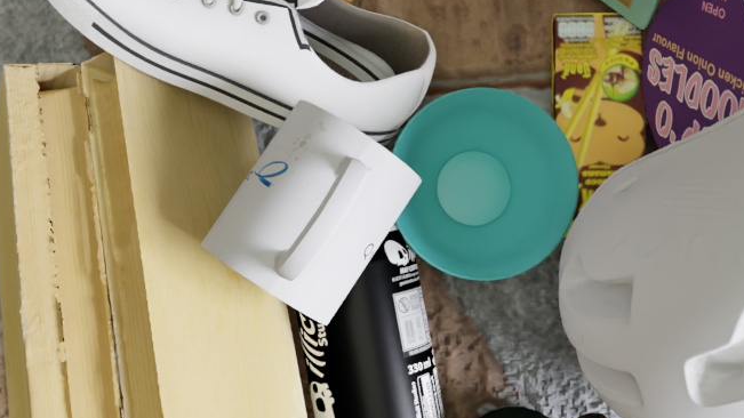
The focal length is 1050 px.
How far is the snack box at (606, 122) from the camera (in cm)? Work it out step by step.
Edges: (565, 13), (579, 210)
Real span ≈ 13.1 cm
Span in pixels = √((579 − 565)² + (210 − 13)²) = 197 px
Distance from the camera = focal length × real span / span in pixels = 1050 × 13.1 / 197 = 69.8 cm
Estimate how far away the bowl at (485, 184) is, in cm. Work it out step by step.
Edges: (485, 87), (485, 280)
Real span ≈ 12.5 cm
Span in pixels = 280 − 87 = 193 px
Distance from the camera = focal length × real span / span in pixels = 1050 × 12.5 / 193 = 68.0 cm
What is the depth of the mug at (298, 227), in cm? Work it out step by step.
Edges: (366, 135), (260, 288)
Real span ≈ 10.2 cm
Span in pixels = √((366 − 260)² + (288 − 135)²) = 186 px
Distance from the camera = focal length × real span / span in pixels = 1050 × 10.2 / 186 = 57.6 cm
